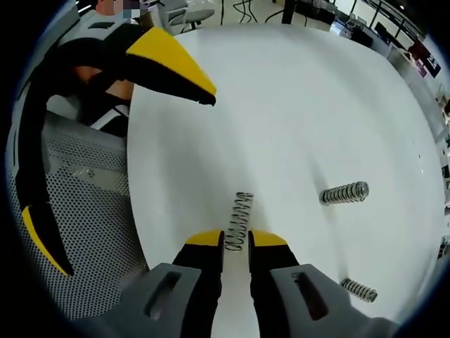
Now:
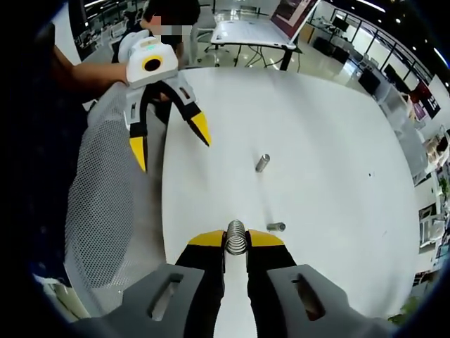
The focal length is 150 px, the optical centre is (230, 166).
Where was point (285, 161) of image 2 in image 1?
[358, 169]
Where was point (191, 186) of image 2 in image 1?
hidden
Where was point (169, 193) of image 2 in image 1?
hidden
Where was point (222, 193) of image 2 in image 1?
hidden
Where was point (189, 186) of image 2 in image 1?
hidden
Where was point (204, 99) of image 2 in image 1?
hidden
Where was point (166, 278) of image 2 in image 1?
on the gripper
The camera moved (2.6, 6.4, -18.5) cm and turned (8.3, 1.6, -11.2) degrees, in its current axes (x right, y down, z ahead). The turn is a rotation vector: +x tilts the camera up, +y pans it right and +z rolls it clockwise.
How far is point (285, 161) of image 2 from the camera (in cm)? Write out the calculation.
Match in image 1: (358, 169)
Lens distortion: too large to triangulate
Estimated depth ≈ 31.8 cm
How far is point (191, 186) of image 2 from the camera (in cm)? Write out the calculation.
Match in image 1: hidden, so can't triangulate
Estimated depth ≈ 27.9 cm
